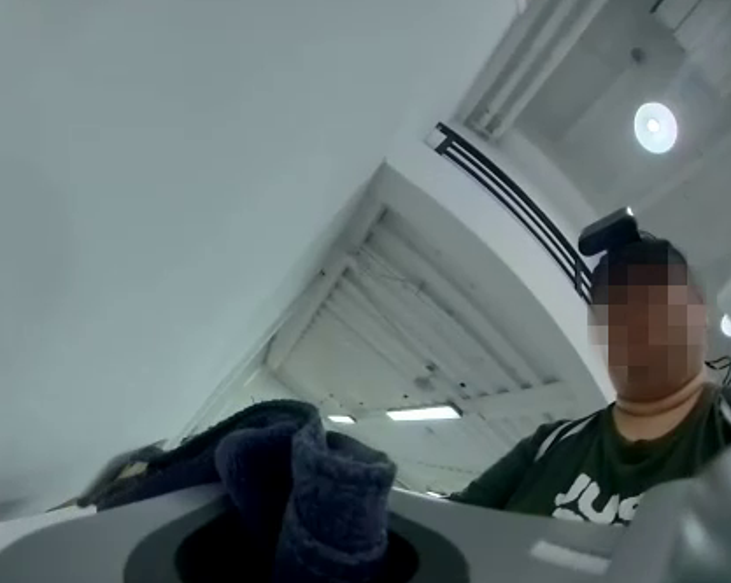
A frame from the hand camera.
Operator: Along the viewing direction, how far away is the surface at (493, 443)? Give it in feet.
Robot: 8.6
Operator: what depth is the surface at (416, 258) at
Give it in feet.
Robot: 6.5
Operator: depth check: the surface at (451, 265) vs the surface at (176, 210), which is farther
Robot: surface at (451, 265)
Operator: distance camera the surface at (514, 342)
Give it in feet.
Robot: 6.4
Operator: Distance, the surface at (493, 443) to the surface at (514, 342)? Give it in feet.
Robot: 4.8
Operator: Seen from the camera, which is farther off, the surface at (267, 298) or the surface at (307, 123)?
Robot: surface at (267, 298)
